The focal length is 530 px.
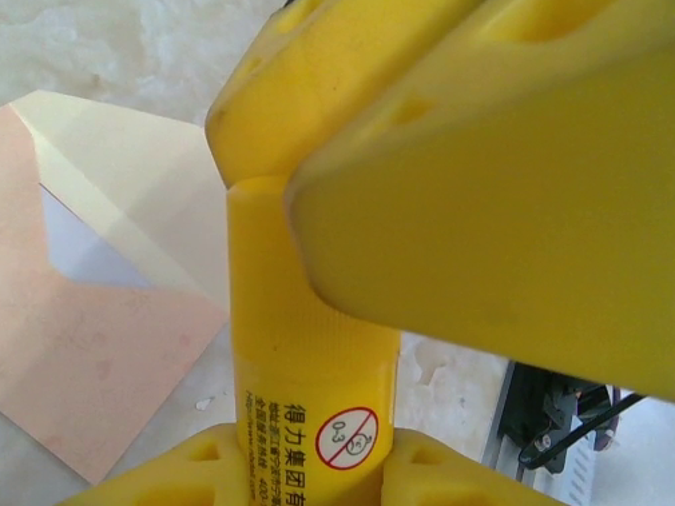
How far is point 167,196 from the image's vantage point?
0.302 meters

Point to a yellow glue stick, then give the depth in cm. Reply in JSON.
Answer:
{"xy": [306, 346], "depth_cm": 7.2}

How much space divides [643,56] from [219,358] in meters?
0.274

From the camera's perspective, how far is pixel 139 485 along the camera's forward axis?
0.070 m

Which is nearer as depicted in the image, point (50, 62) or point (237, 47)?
point (50, 62)

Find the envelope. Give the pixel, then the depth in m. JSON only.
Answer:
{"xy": [12, 279], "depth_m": 0.234}

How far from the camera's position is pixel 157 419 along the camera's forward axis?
25.3 cm

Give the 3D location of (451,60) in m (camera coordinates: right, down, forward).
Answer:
(0.010, -0.017, 0.048)

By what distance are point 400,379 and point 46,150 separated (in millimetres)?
259

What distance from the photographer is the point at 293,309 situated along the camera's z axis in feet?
0.232

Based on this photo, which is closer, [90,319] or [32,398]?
[32,398]

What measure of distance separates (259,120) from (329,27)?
16 millimetres

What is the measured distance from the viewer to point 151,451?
0.246 m

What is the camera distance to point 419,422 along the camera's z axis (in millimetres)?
358

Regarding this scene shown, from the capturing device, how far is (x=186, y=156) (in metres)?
0.321

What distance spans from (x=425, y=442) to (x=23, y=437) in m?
0.204

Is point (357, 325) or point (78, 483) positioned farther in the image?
point (78, 483)

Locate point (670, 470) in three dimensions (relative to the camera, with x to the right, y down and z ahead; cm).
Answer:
(34.1, 22.3, 54.4)

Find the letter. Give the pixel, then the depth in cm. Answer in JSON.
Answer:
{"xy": [86, 250], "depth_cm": 26.1}

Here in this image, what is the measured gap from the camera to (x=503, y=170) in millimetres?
42
